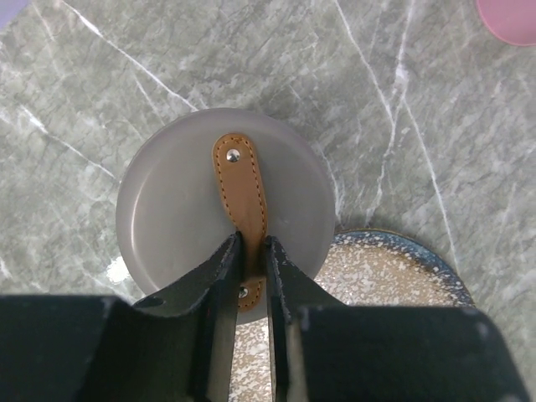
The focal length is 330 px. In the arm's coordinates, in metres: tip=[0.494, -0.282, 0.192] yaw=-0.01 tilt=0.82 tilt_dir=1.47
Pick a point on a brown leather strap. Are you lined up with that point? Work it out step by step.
Brown leather strap: at (237, 171)
Where the gripper would land if lowered vertically: (253, 242)
Gap right in the image ≈ -0.007 m
Gap up in the image ≈ 0.032 m
Image right, in the arm's axes = (cos(yaw), sin(yaw)) = (cos(-0.01), sin(-0.01)) = (1.000, -0.010)
Image up, in the arm's axes = (-sin(yaw), cos(yaw)) = (0.010, 1.000)
Move = gap right × image right + gap up × image up = -0.007 × (1.000, -0.010) + 0.032 × (0.010, 1.000) = (-0.007, 0.032) m
Target = tip + move = (0.494, -0.282) + (-0.007, 0.032) = (0.487, -0.250) m
Length of the move = √((-0.007)² + 0.032²) = 0.033 m
Lined up (within 0.02 m)? 0.033 ≥ 0.02, so no
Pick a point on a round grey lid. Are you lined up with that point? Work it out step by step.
Round grey lid: at (172, 221)
Where the gripper would land if lowered vertically: (253, 242)
Gap right in the image ≈ -0.036 m
Gap up in the image ≈ 0.009 m
Image right, in the arm's axes = (cos(yaw), sin(yaw)) = (cos(-0.01), sin(-0.01)) = (1.000, -0.010)
Image up, in the arm's axes = (-sin(yaw), cos(yaw)) = (0.010, 1.000)
Move = gap right × image right + gap up × image up = -0.036 × (1.000, -0.010) + 0.009 × (0.010, 1.000) = (-0.036, 0.009) m
Target = tip + move = (0.494, -0.282) + (-0.036, 0.009) = (0.458, -0.273) m
Length of the move = √((-0.036)² + 0.009²) = 0.037 m
Lined up (within 0.02 m)? 0.037 ≥ 0.02, so no
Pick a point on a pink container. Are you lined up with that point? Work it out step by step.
Pink container: at (511, 18)
Where the gripper would land if lowered vertically: (253, 242)
Gap right in the image ≈ 0.243 m
Gap up in the image ≈ 0.181 m
Image right, in the arm's axes = (cos(yaw), sin(yaw)) = (cos(-0.01), sin(-0.01)) = (1.000, -0.010)
Image up, in the arm's axes = (-sin(yaw), cos(yaw)) = (0.010, 1.000)
Move = gap right × image right + gap up × image up = 0.243 × (1.000, -0.010) + 0.181 × (0.010, 1.000) = (0.245, 0.179) m
Target = tip + move = (0.494, -0.282) + (0.245, 0.179) = (0.739, -0.103) m
Length of the move = √(0.245² + 0.179²) = 0.303 m
Lined up (within 0.02 m)? 0.303 ≥ 0.02, so no
